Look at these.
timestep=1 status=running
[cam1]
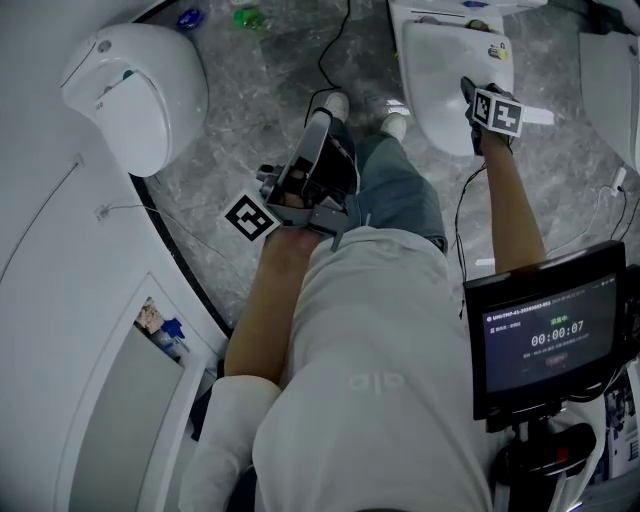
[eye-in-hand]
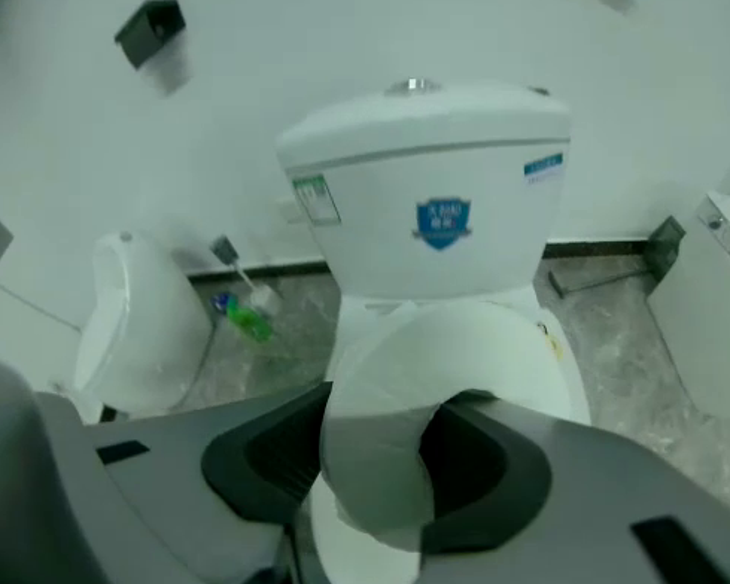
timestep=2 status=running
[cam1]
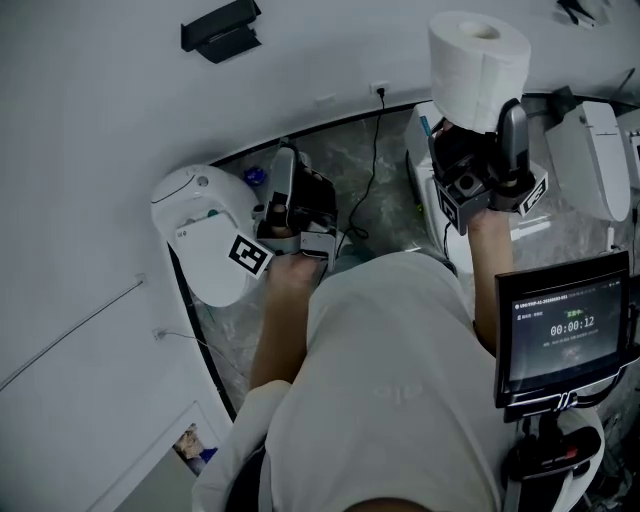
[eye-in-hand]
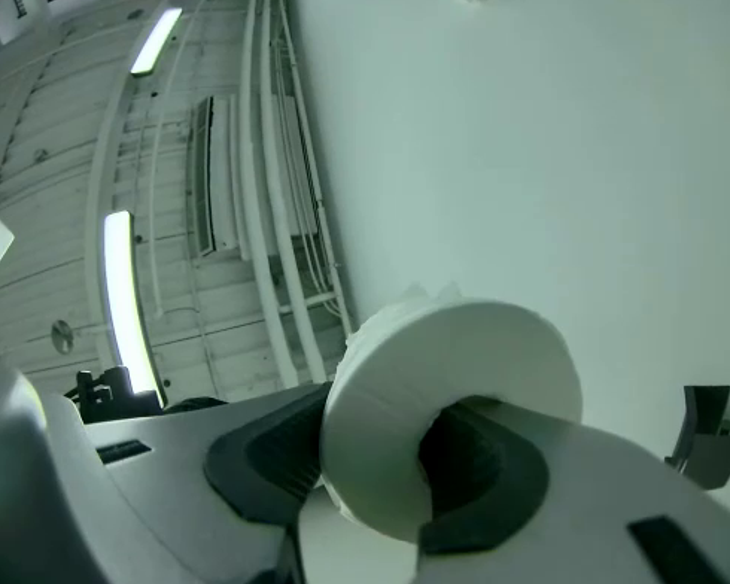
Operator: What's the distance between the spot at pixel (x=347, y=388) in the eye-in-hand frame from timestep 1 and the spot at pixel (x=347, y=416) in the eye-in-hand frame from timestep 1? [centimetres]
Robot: 1.0 centimeters
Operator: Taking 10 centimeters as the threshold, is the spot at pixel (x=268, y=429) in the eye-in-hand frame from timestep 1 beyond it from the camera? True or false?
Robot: false
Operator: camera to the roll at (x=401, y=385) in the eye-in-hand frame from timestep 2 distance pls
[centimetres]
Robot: 7.3 centimeters
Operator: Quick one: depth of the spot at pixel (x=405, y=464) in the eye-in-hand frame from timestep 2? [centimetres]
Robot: 7.6 centimeters
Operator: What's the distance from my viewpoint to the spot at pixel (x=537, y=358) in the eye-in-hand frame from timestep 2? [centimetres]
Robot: 7.2 centimeters
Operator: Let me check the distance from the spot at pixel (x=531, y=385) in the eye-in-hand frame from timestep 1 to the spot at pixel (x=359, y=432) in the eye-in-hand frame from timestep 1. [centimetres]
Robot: 6.6 centimeters
